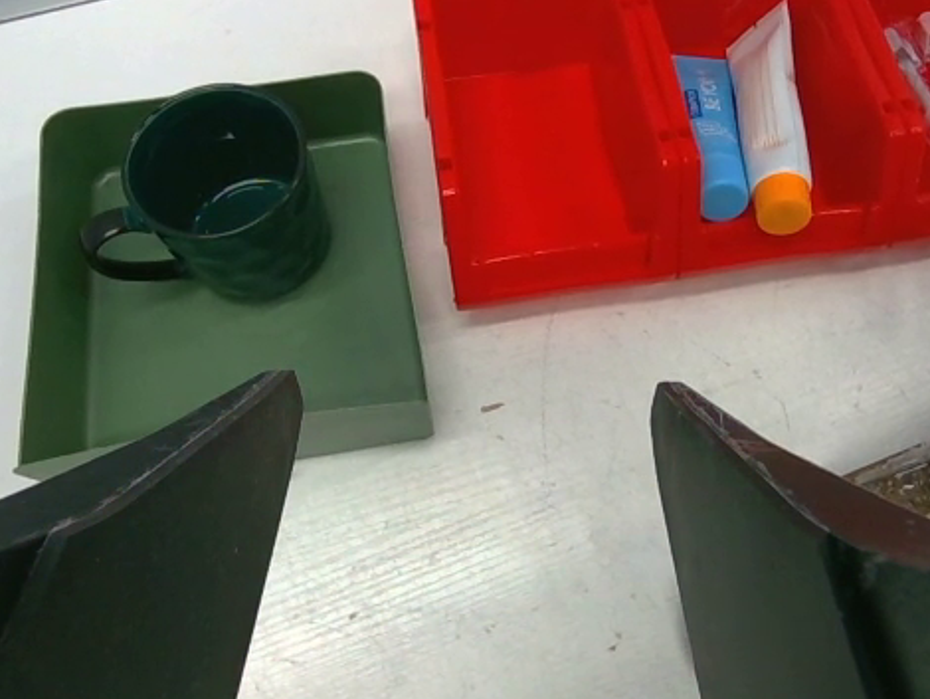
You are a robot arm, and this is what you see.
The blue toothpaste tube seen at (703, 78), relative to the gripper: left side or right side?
right
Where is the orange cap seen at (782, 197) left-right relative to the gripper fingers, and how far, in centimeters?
14.3 centimetres to the right
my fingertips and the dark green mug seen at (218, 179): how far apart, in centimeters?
33.9 centimetres
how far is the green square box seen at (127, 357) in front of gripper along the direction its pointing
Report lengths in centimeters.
15.9 centimetres
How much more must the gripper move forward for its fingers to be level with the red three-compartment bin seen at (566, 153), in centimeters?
28.8 centimetres
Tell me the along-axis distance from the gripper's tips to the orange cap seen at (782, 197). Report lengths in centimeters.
20.8 centimetres
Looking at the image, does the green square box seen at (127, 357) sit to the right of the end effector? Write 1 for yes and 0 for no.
0
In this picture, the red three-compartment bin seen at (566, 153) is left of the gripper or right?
right
